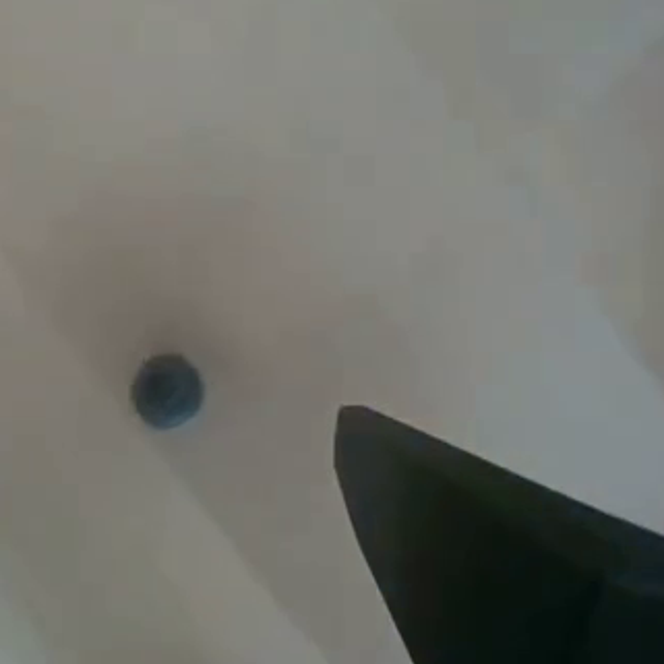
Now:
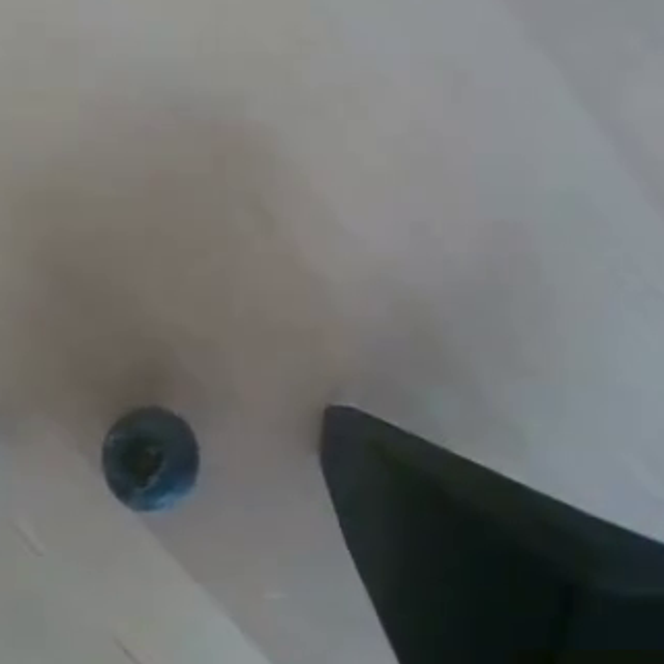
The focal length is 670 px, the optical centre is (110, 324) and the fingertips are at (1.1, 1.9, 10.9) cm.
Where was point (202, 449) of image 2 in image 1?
[207, 386]
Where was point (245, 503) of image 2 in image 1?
[236, 430]
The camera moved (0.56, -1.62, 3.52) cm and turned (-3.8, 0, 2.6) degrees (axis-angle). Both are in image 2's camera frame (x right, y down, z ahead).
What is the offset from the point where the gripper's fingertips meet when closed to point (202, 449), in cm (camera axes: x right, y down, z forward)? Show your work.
Match in image 1: (207, 386)
Lens distortion: small
With the camera's turn undone = (207, 386) rotated by (3.8, 0, -2.6) degrees = (208, 337)
Shift in y = 337 − 449 = -112 px
Pixels from centre = 337 − 324 = 13 px
Depth = (focal length × move down − pixels from centre × move ahead) / shift = (670 × (-1.62) − 13 × 3.52) / (-112) = (-1085.4 − 45.76) / (-112) = -1131.16 / (-112) = 10.1 cm
Right of the camera = (x − centre x) × depth / focal length = (202 − 110) × 10.1 / 670 = 1.4 cm
Down from the camera = (y − centre y) × depth / focal length = (449 − 324) × 10.1 / 670 = 1.9 cm
From the fingertips = (right, down, depth) − fingertips = (1.4, 1.9, 10.1) − (1.1, 1.9, 10.9) = (0.3, 0.0, -0.8) cm
Is that point where the fingertips would close? yes
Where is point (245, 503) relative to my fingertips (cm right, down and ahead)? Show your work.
Match in image 1: (236, 430)
Lens distortion: small
With the camera's turn undone = (236, 430) rotated by (3.8, 0, -2.6) degrees = (239, 379)
Shift in y = 379 − 503 = -124 px
Pixels from centre = 379 − 324 = 55 px
Depth = (focal length × move down − pixels from centre × move ahead) / shift = (670 × (-1.62) − 55 × 3.52) / (-124) = (-1085.4 − 193.6) / (-124) = -1279 / (-124) = 10.3 cm
Right of the camera = (x − centre x) × depth / focal length = (245 − 110) × 10.3 / 670 = 2.1 cm
Down from the camera = (y − centre y) × depth / focal length = (503 − 324) × 10.3 / 670 = 2.8 cm
From the fingertips = (right, down, depth) − fingertips = (2.1, 2.8, 10.3) − (1.1, 1.9, 10.9) = (1.0, 0.9, -0.6) cm
Is that point where the fingertips would close? yes
